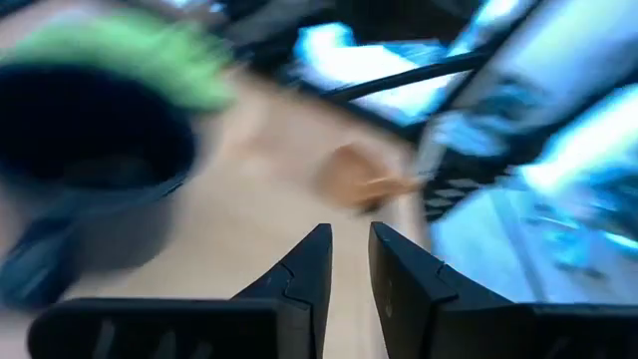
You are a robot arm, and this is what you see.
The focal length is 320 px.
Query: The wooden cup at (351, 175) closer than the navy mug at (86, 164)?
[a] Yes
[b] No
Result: b
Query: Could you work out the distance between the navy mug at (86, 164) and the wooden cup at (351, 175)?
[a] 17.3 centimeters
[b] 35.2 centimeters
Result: b
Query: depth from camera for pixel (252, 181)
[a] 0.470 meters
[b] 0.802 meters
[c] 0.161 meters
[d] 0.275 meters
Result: a
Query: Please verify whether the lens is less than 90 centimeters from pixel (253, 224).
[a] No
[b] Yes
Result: b
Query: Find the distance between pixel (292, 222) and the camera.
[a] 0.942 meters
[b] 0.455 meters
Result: b
